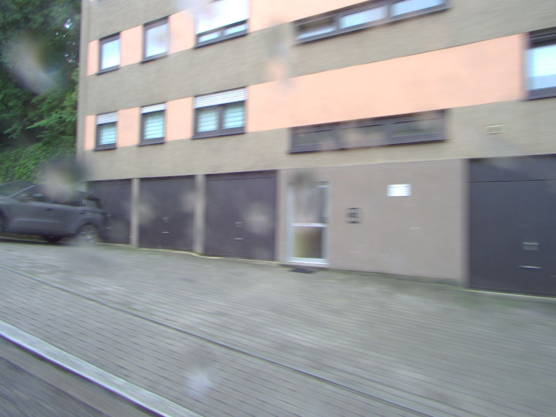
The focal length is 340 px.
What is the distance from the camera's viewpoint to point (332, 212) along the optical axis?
8.30 metres

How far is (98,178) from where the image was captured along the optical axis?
12.2 meters

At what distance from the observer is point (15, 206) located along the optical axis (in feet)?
27.9

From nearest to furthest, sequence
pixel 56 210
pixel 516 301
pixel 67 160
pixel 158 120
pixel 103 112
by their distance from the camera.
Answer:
1. pixel 516 301
2. pixel 56 210
3. pixel 158 120
4. pixel 103 112
5. pixel 67 160

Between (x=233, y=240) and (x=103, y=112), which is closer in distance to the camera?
(x=233, y=240)

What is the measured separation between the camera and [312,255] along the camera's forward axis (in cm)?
1046

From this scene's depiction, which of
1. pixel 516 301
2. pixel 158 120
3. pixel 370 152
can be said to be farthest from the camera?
pixel 158 120

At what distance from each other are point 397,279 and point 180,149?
714 cm

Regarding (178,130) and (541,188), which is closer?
(541,188)

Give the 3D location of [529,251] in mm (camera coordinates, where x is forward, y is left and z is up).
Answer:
(6626, -4829, -792)

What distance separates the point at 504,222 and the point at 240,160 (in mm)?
6341

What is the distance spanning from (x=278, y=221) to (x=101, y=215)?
5.98m

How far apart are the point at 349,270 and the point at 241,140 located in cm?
448

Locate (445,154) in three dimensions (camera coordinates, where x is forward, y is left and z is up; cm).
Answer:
(727, -351, 109)

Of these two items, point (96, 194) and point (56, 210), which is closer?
point (56, 210)

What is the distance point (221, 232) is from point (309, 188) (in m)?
2.92

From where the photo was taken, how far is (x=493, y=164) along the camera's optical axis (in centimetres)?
696

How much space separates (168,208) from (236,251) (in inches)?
111

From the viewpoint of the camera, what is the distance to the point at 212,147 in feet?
32.9

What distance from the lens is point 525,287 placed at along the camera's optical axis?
6.61 m

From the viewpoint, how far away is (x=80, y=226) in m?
10.1

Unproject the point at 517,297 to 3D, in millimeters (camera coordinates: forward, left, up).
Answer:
(6513, -4533, -1632)

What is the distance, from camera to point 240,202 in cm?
958
